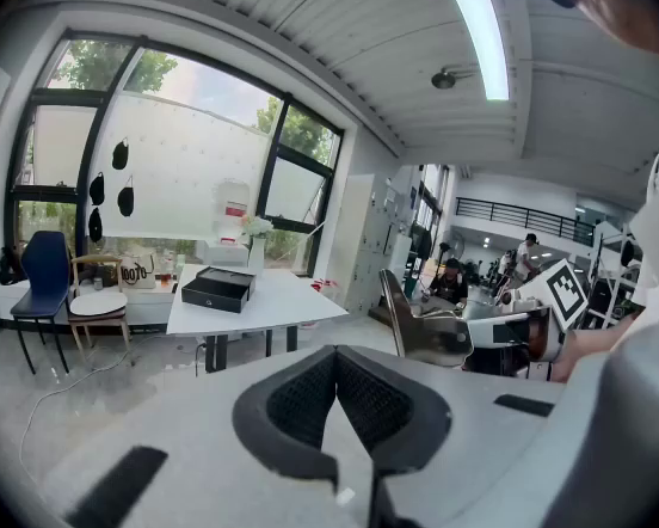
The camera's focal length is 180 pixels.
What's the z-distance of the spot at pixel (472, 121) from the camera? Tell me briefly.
Estimated at 1.55 metres.
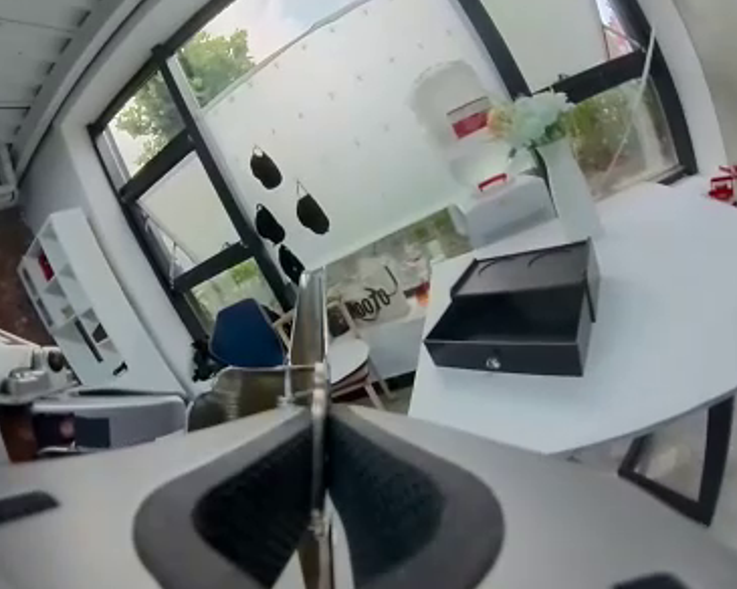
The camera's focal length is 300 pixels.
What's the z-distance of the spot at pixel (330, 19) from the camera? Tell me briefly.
Estimated at 1.26 metres.
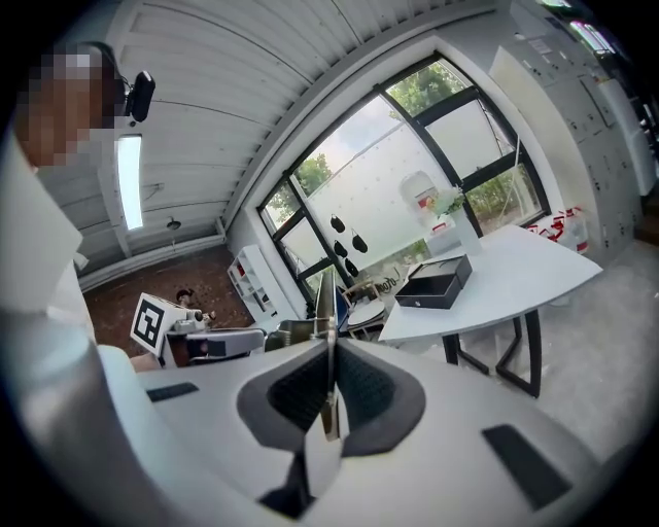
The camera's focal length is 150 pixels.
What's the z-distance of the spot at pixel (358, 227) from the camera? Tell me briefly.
Estimated at 1.92 metres.
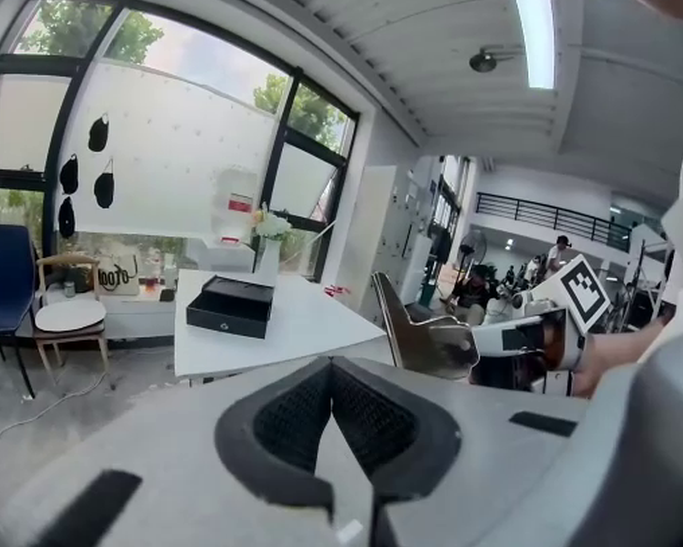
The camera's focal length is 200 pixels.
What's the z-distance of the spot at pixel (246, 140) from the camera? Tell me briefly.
Estimated at 1.45 metres.
